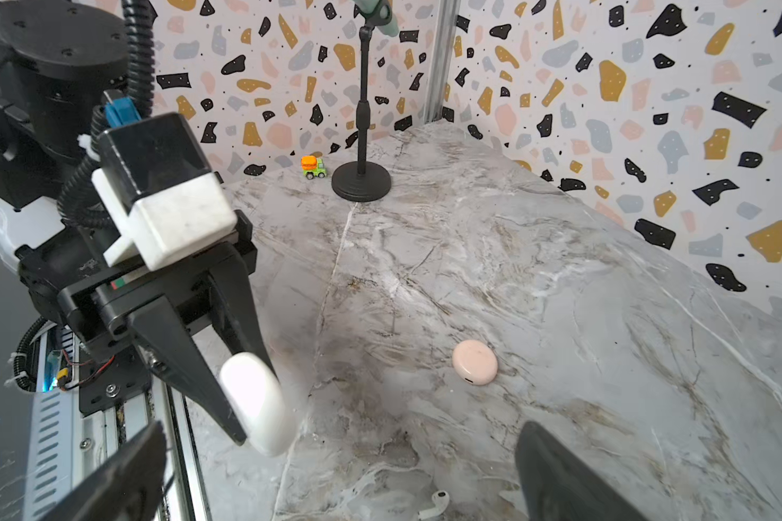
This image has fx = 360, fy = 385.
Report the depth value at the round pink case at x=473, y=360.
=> 16in
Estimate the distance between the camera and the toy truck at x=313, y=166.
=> 27in
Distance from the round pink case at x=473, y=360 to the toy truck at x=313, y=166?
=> 17in
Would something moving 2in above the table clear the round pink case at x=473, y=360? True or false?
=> true
